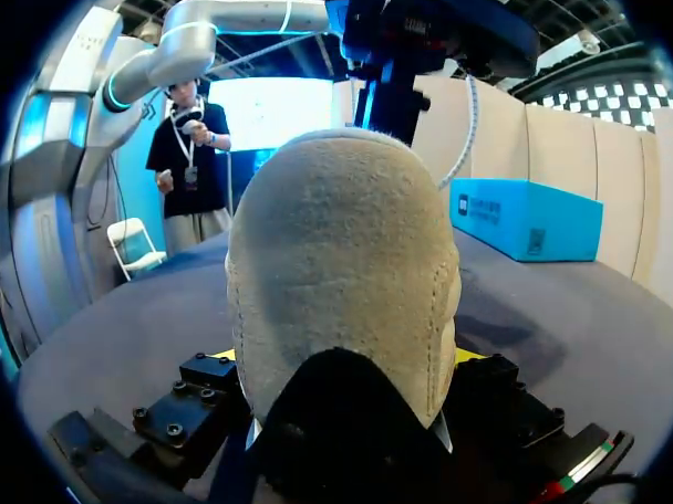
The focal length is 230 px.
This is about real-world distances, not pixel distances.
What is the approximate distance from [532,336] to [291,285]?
7.96 inches

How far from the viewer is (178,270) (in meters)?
0.310

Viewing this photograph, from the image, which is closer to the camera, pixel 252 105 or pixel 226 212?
pixel 226 212

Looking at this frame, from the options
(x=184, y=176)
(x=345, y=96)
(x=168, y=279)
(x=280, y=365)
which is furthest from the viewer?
(x=345, y=96)

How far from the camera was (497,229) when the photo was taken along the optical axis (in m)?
0.376

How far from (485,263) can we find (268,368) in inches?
13.97

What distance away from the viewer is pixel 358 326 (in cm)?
5.9

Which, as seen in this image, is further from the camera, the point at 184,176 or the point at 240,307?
the point at 184,176

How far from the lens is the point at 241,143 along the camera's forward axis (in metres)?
1.593

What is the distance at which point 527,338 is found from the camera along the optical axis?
0.440ft

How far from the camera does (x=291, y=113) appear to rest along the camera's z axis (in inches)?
63.14

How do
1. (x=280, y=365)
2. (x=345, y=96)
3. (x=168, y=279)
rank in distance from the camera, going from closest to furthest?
(x=280, y=365), (x=168, y=279), (x=345, y=96)

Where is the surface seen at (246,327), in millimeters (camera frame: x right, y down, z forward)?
(-28, 23, 65)

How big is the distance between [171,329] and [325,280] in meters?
0.193

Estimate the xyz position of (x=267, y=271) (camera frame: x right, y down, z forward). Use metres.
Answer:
(-0.020, 0.005, 0.064)

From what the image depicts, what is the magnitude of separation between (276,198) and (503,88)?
5652mm

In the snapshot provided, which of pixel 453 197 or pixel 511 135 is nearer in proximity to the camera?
pixel 453 197

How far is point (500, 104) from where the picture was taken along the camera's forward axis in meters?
1.347

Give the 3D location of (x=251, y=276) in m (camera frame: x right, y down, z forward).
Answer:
(-0.025, 0.007, 0.065)

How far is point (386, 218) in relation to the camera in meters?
0.061

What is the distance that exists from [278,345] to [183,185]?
4.119 feet

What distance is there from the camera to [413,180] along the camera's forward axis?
0.202ft

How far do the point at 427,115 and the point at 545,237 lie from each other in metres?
1.685
